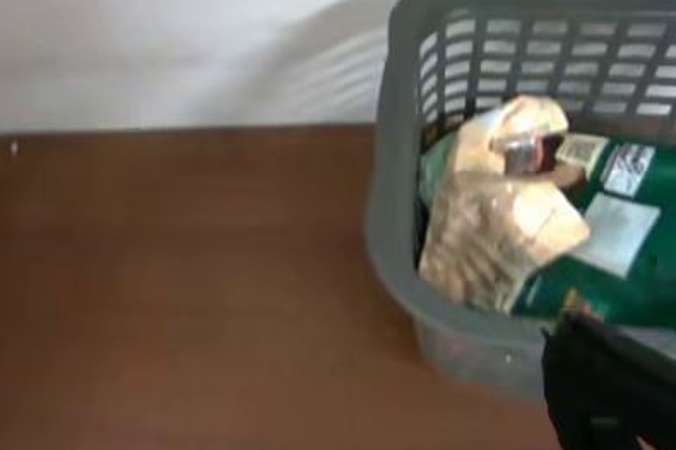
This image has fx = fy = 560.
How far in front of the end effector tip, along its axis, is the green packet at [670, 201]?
Close to 27.9cm.
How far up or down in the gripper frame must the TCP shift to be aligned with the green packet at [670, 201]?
Go 13.9cm down.
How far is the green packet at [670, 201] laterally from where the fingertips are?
That's 29.0cm to the right.
